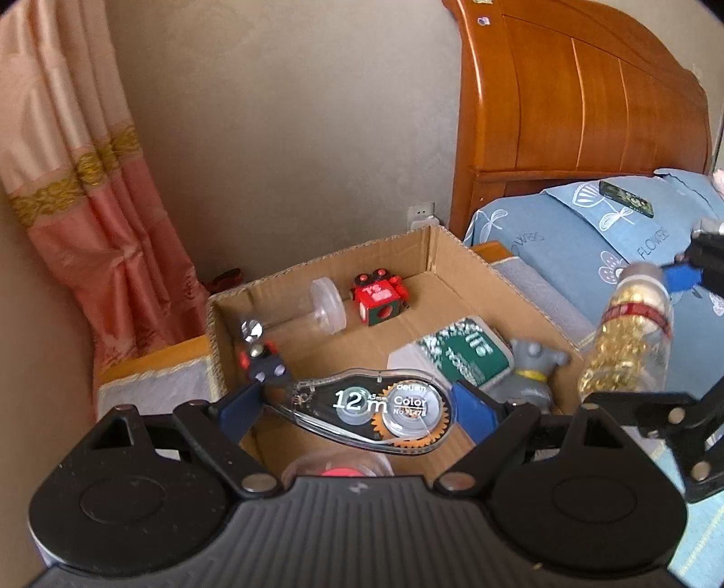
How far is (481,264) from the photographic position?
0.302m

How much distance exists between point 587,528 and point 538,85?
869 millimetres

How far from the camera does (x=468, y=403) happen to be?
0.121 metres

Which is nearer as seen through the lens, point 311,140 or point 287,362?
point 287,362

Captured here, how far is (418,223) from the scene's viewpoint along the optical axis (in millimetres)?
930

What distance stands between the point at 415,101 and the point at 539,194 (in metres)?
0.393

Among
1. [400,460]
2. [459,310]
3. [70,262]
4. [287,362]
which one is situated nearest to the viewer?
[400,460]

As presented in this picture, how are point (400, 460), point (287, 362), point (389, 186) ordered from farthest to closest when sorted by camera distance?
point (389, 186) > point (287, 362) > point (400, 460)

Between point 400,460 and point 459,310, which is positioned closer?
point 400,460

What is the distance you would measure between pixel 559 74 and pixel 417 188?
0.522 m

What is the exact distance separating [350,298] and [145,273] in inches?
14.43

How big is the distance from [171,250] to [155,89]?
367 mm

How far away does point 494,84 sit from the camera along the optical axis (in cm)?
56.6

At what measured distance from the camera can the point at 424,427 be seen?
0.405ft

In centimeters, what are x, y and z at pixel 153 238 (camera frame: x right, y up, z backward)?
(-37.3, 11.9, -52.4)

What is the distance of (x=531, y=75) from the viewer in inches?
22.50

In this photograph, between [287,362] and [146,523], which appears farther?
[287,362]

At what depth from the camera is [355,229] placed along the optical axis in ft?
3.036

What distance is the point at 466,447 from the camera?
235mm

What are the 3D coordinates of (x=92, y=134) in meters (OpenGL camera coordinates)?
(-0.387, 0.247, -0.326)

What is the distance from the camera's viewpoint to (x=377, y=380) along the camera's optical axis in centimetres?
13.6

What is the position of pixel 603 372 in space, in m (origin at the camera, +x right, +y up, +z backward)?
(0.106, -0.030, -0.116)

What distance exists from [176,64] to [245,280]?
1.983ft
